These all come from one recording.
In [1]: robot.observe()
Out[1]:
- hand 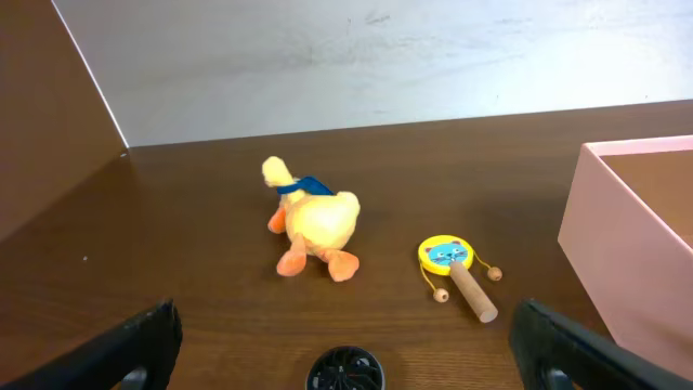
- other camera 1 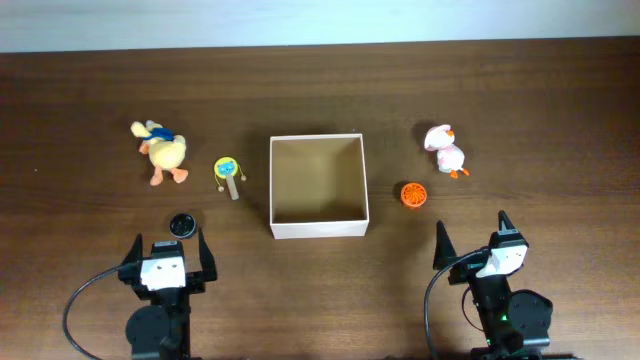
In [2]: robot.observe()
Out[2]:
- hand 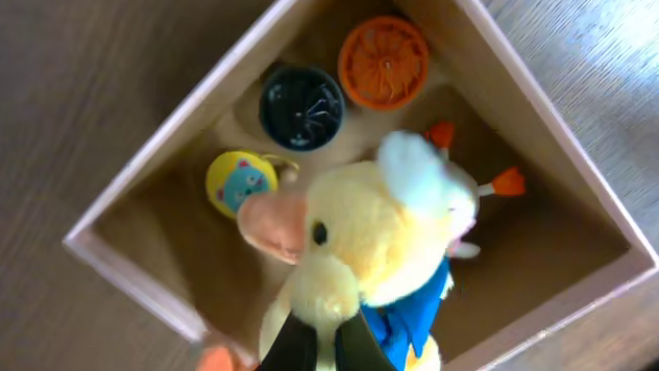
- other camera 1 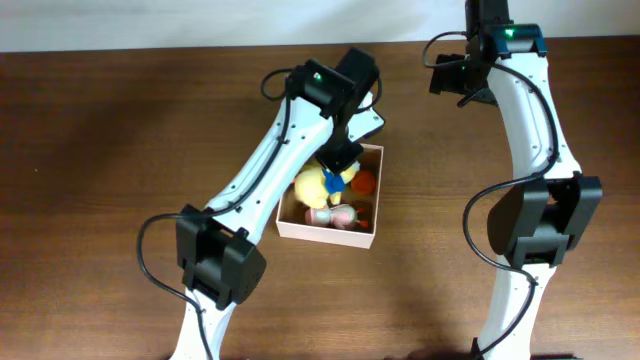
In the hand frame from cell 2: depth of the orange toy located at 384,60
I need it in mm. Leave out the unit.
192
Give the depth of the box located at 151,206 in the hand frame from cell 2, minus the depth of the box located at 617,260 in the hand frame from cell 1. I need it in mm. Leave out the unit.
-42
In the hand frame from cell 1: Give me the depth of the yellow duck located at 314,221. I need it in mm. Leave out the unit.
334
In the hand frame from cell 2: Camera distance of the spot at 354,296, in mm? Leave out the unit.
76
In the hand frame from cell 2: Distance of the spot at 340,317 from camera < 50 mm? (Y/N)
N
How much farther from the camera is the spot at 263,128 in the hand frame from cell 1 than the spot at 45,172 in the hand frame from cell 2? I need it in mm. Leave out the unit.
409
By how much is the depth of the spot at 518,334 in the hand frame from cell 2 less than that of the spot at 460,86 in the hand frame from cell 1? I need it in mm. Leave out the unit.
406
